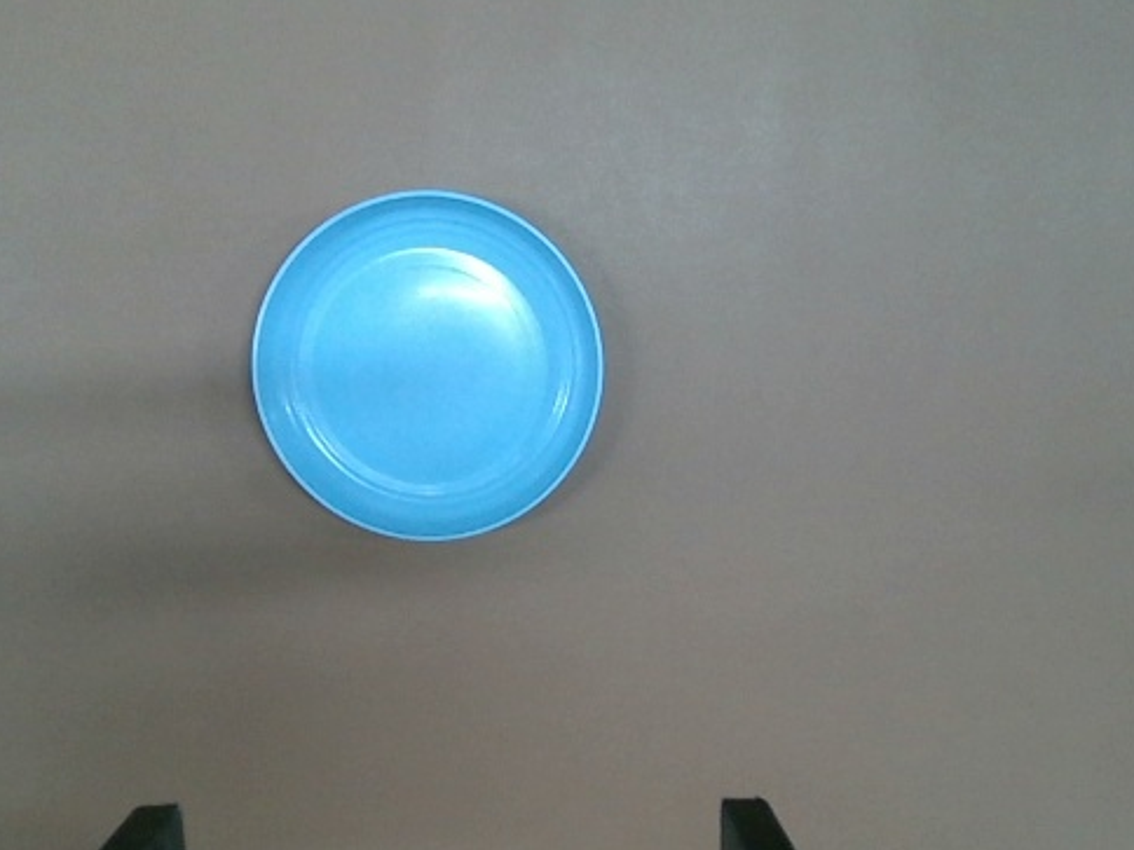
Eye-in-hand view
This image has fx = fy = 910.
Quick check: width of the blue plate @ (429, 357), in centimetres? Roughly 19.5 centimetres
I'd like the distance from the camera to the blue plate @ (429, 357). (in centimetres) Roughly 52.8 centimetres
